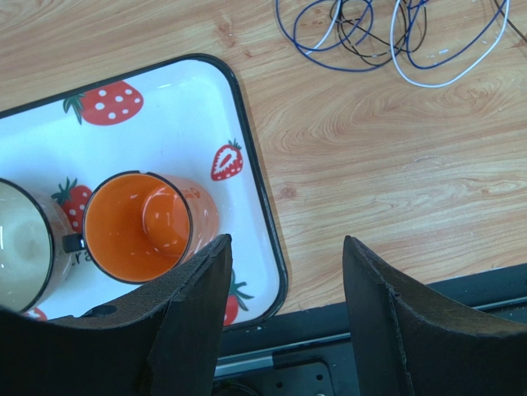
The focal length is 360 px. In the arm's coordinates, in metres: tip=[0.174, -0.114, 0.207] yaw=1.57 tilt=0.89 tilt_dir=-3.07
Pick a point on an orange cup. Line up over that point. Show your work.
Orange cup: at (150, 215)
Spot straight below the gripper: (305, 223)
Gap right in the picture ≈ -0.153 m
Gap up in the picture ≈ 0.006 m
Picture right, in the arm's axes = (cos(yaw), sin(yaw)) = (cos(1.57), sin(1.57)) = (0.001, 1.000)
Picture up, in the arm's axes = (-sin(yaw), cos(yaw)) = (-1.000, 0.001)
Move = gap right × picture right + gap up × picture up = -0.153 × (0.001, 1.000) + 0.006 × (-1.000, 0.001) = (-0.006, -0.153) m
Goal = tip + move = (0.174, -0.114) + (-0.006, -0.153) = (0.168, -0.267) m
Length of the move = √((-0.006)² + (-0.153)²) = 0.153 m
Lined up already (within 0.02 m)? 0.153 ≥ 0.02, so no
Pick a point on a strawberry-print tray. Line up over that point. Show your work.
Strawberry-print tray: at (155, 120)
Spot straight below the gripper: (305, 223)
Gap right in the picture ≈ -0.152 m
Gap up in the picture ≈ 0.101 m
Picture right, in the arm's axes = (cos(yaw), sin(yaw)) = (cos(1.57), sin(1.57)) = (0.001, 1.000)
Picture up, in the arm's axes = (-sin(yaw), cos(yaw)) = (-1.000, 0.001)
Move = gap right × picture right + gap up × picture up = -0.152 × (0.001, 1.000) + 0.101 × (-1.000, 0.001) = (-0.101, -0.152) m
Goal = tip + move = (0.174, -0.114) + (-0.101, -0.152) = (0.073, -0.266) m
Length of the move = √((-0.101)² + (-0.152)²) = 0.182 m
Lined up already (within 0.02 m)? 0.182 ≥ 0.02, so no
